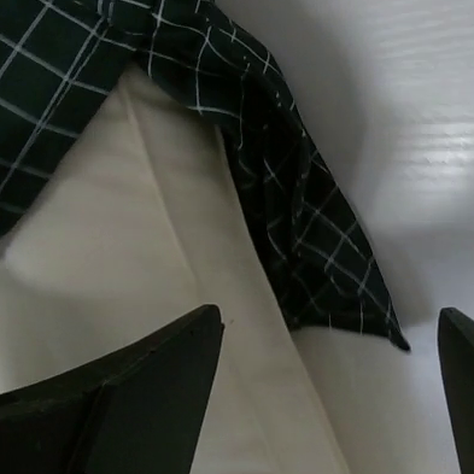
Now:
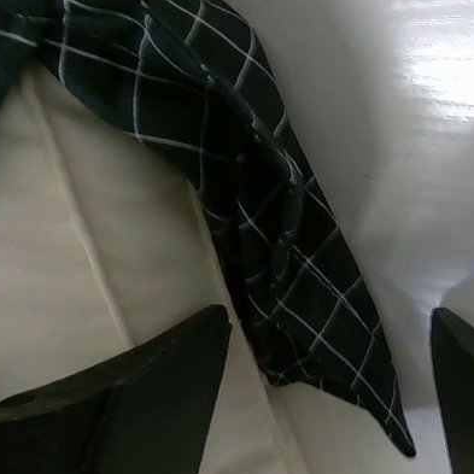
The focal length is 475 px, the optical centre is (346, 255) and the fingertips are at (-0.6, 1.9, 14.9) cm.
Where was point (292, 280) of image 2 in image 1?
[306, 224]
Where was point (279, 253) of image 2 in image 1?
[296, 196]
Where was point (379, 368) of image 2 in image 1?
[376, 285]
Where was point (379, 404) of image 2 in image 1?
[378, 308]
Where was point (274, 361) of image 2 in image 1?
[290, 299]
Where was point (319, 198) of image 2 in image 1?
[321, 164]
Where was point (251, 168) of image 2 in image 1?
[273, 134]
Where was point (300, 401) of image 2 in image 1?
[311, 336]
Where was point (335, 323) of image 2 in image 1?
[341, 252]
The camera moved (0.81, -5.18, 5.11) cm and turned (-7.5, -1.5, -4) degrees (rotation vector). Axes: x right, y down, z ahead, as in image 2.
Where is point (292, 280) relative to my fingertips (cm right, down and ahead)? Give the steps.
Same point in image 1: (306, 224)
Lens distortion: small
Corrected for the turn = (306, 224) rotated by (7.5, 1.5, 4) degrees = (322, 158)
Shift in y = 158 - 280 = -122 px
Pixels from centre = 158 - 255 = -97 px
Depth = (focal length * move down - pixels from centre * move ahead) / shift = (475 * (-5.18) - (-97) * 5.11) / (-122) = (-2460.5 - (-495.67)) / (-122) = -1964.83 / (-122) = 16.1 cm
Right of the camera = (x - centre x) * depth / focal length = (292 - 346) * 16.1 / 475 = -1.8 cm
Down from the camera = (y - centre y) * depth / focal length = (280 - 255) * 16.1 / 475 = 0.8 cm
Offset = (right, down, depth) - fingertips = (-1.8, 0.8, 16.1) - (-0.6, 1.9, 14.9) = (-1.2, -1.1, 1.2) cm
Between the fingers? no
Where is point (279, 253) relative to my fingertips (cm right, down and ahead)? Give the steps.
Same point in image 1: (296, 196)
Lens distortion: small
Corrected for the turn = (296, 196) rotated by (7.5, 1.5, 4) degrees = (314, 129)
Shift in y = 129 - 253 = -124 px
Pixels from centre = 129 - 255 = -126 px
Depth = (focal length * move down - pixels from centre * move ahead) / shift = (475 * (-5.18) - (-126) * 5.11) / (-124) = (-2460.5 - (-643.86)) / (-124) = -1816.64 / (-124) = 14.7 cm
Right of the camera = (x - centre x) * depth / focal length = (279 - 346) * 14.7 / 475 = -2.1 cm
Down from the camera = (y - centre y) * depth / focal length = (253 - 255) * 14.7 / 475 = -0.1 cm
Offset = (right, down, depth) - fingertips = (-2.1, -0.1, 14.7) - (-0.6, 1.9, 14.9) = (-1.5, -2.0, -0.2) cm
Between the fingers? maybe
